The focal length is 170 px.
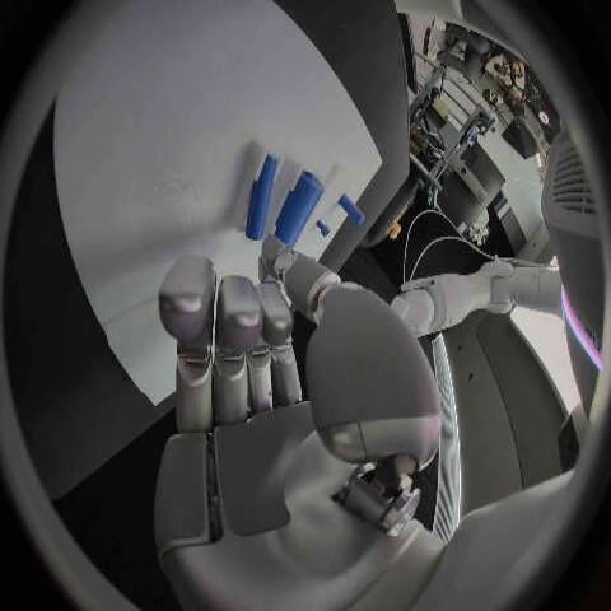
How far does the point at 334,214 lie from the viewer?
0.865 feet

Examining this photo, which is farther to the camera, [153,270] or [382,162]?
[382,162]

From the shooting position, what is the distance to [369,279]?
221.4cm

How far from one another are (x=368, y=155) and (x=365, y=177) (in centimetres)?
5.1

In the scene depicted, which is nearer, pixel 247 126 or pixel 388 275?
pixel 247 126

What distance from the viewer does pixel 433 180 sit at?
2.590 ft

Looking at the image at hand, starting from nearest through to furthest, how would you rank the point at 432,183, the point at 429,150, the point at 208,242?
the point at 208,242
the point at 432,183
the point at 429,150

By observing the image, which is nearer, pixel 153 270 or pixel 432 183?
pixel 153 270

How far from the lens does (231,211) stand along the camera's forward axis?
120 mm

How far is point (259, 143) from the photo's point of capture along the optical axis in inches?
3.71

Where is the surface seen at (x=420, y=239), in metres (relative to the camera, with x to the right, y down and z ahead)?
(1.910, -0.826, 2.251)

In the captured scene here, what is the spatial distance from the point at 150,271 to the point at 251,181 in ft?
0.301

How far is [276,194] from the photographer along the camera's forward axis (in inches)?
5.59

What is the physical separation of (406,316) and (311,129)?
0.356m

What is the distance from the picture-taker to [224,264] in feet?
0.511

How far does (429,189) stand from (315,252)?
1.310 metres

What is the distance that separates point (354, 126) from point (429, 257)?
299.4 centimetres

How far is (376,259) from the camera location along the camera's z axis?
2.814 m

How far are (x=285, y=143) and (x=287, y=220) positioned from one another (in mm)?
53

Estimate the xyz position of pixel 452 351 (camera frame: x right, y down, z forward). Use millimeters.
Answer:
(2528, 631, 2138)

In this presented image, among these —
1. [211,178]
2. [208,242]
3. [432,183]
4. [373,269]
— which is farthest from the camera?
[373,269]

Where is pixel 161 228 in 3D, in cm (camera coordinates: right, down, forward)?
(-8.8, -3.8, 8.2)

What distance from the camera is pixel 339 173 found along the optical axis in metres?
0.188
